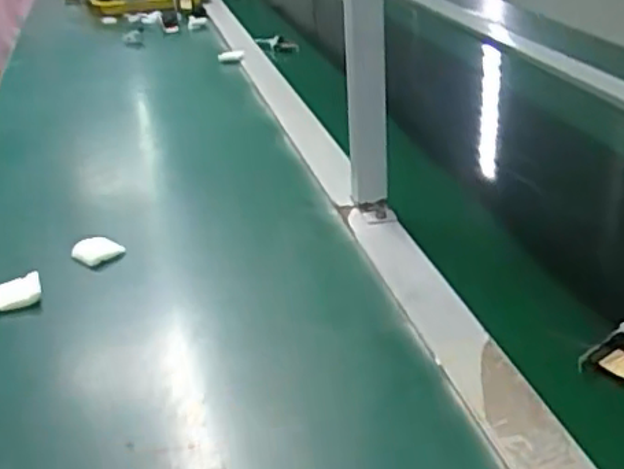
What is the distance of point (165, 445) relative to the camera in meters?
0.490

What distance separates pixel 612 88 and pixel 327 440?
63.7cm

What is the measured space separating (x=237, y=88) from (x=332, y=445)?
0.768 meters

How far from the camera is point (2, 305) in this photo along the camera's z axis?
0.647 m

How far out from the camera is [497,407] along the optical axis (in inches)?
19.87

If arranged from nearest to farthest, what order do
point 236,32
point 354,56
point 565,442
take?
point 565,442 → point 354,56 → point 236,32

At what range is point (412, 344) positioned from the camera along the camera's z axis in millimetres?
550

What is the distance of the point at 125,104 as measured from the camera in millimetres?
1245

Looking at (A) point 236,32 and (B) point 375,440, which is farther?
(A) point 236,32

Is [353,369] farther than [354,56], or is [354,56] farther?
[354,56]

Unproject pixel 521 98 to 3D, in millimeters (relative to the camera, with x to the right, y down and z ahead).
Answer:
(281, -183, 1022)

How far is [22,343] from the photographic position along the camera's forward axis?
0.616m

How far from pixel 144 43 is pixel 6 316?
918 mm

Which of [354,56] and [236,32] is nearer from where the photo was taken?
[354,56]

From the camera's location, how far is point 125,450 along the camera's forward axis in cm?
49.2

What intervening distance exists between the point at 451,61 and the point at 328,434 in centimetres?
96.2

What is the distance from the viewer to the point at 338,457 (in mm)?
498

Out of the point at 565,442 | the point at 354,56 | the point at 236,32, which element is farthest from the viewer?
the point at 236,32

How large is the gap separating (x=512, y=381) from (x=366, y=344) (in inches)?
4.15

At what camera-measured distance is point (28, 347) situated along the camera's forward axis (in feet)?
2.006

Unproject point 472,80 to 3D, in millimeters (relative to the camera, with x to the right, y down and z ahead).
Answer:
(287, -275, 1365)

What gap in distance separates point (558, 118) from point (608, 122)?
6.9 cm

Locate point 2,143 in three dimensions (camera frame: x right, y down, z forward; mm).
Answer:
(-421, -125, 1076)
